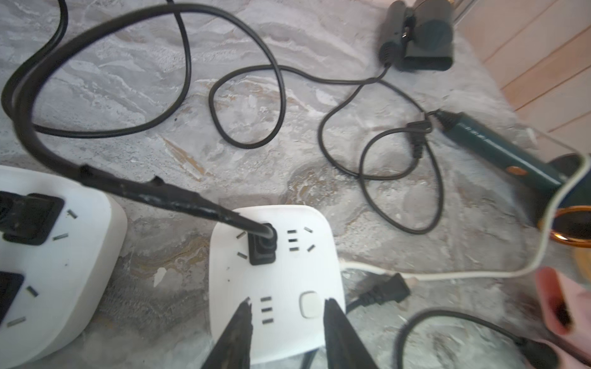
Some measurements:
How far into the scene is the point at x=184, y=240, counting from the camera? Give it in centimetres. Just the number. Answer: 16.5
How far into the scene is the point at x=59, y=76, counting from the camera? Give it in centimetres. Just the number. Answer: 18.1
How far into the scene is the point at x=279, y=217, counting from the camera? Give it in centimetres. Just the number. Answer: 16.4
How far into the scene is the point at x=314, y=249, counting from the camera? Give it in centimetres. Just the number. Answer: 16.4
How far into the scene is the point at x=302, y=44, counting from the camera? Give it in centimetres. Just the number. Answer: 29.8
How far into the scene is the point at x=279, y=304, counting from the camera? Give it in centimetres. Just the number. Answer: 14.2
